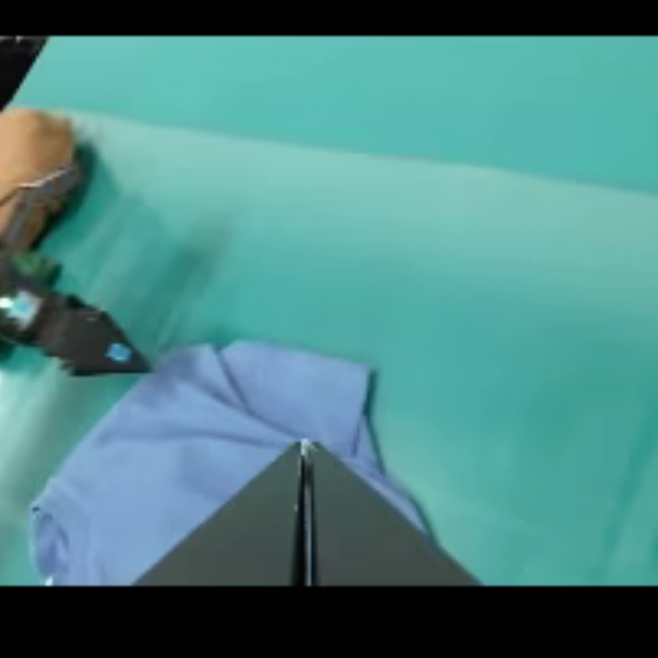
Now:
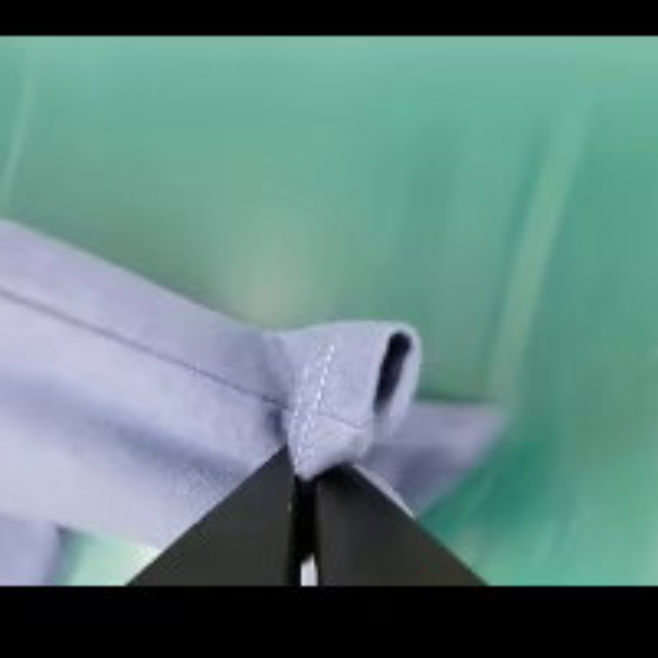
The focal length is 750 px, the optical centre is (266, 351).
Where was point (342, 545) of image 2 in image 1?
on the gripper
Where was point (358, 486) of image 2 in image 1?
on the gripper
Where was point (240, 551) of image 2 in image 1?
on the gripper
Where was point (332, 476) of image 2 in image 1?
on the gripper
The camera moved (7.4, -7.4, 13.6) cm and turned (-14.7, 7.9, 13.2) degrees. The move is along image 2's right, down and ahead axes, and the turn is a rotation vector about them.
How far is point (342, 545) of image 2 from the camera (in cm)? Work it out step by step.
Match in image 1: it moves with the camera, so can't triangulate
Depth by eye ≈ 11.8 cm
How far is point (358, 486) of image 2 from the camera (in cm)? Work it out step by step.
Match in image 1: it moves with the camera, so can't triangulate
Depth by eye ≈ 14.1 cm
